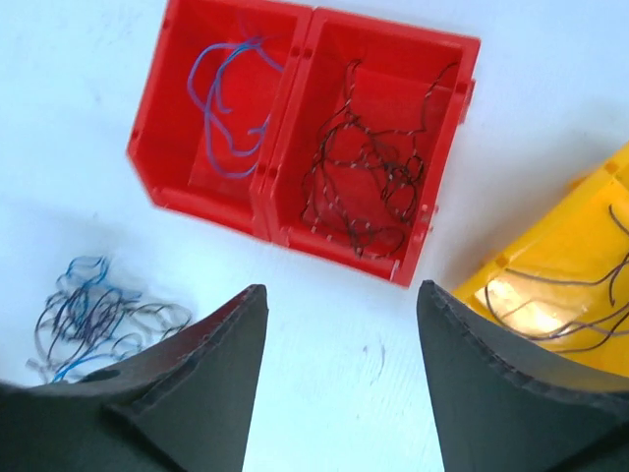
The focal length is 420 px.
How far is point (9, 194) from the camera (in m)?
0.452
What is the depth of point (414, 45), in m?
0.295
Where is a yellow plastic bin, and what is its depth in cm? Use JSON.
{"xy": [627, 279], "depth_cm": 32.0}
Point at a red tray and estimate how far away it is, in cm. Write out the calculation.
Location: (319, 38)
Edges: (151, 70), (444, 163)
Span in pixels = sqrt((444 - 151)**2 + (163 - 70)**2) = 307 px
True span ~ 23.4 cm
Depth = focal length * true span / span in pixels = 420 * 23.4 / 307 = 32.0 cm
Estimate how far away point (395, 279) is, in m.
0.329
